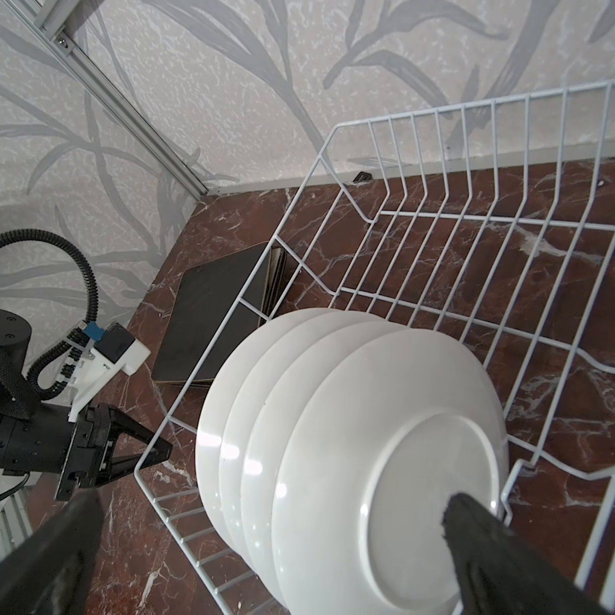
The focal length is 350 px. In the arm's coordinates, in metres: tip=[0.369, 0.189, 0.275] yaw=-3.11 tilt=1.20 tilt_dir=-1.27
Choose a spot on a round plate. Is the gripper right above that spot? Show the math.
Round plate: pixel (412, 376)
Spot straight below the gripper: (390, 542)
Offset right in the image: about 0.030 m
Offset up in the image: about 0.070 m
Image right, in the arm's axes = (cos(yaw), sin(yaw)) = (cos(-3.11), sin(-3.11)) = (-1.000, -0.032)
Image up, in the arm's axes = (-sin(yaw), cos(yaw)) = (0.032, -1.000)
Move = offset right * image right + offset up * image up = 0.030 * (-1.000, -0.032) + 0.070 * (0.032, -1.000) = (-0.028, -0.071) m
Target = tip + move = (0.369, 0.189) + (-0.028, -0.071) = (0.341, 0.118) m
Length of the move = sqrt((-0.028)^2 + (-0.071)^2) = 0.076 m
Lined up (within 0.02 m)? 0.076 >= 0.02, so no
